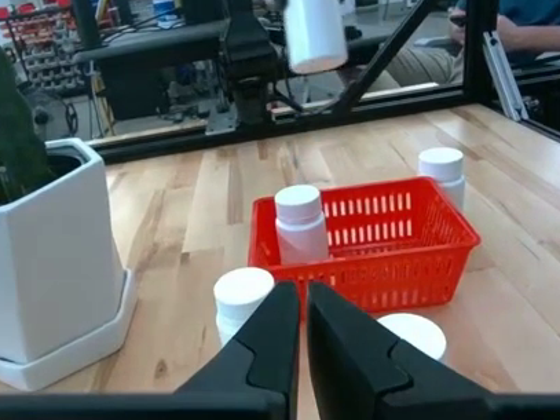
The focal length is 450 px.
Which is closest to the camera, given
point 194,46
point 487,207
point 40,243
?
point 40,243

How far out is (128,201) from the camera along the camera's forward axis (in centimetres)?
60.1

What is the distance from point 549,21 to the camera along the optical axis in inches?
42.77

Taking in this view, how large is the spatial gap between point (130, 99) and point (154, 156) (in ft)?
1.503

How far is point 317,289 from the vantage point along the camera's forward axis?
9.9 cm

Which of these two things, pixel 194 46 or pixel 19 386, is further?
pixel 194 46

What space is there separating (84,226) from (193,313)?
11.6 cm

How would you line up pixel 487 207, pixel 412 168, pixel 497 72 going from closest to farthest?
pixel 487 207
pixel 412 168
pixel 497 72

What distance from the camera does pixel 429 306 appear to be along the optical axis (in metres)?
0.335

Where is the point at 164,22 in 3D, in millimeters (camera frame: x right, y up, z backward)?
(-337, 542, -1292)

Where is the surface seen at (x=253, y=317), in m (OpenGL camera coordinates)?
(-0.005, -0.020, -0.083)

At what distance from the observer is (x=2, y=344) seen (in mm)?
309

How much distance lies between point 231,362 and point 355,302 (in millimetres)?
274

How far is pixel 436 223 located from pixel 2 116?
326mm

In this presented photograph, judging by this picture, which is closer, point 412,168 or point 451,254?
point 451,254

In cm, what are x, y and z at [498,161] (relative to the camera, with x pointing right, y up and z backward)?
(26.4, 5.8, -55.0)

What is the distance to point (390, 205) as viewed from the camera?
402 millimetres

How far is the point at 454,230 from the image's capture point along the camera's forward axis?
12.93 inches

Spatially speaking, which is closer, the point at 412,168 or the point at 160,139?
the point at 412,168

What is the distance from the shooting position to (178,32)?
1139 mm

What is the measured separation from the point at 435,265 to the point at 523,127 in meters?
0.428

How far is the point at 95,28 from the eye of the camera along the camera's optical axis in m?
1.043
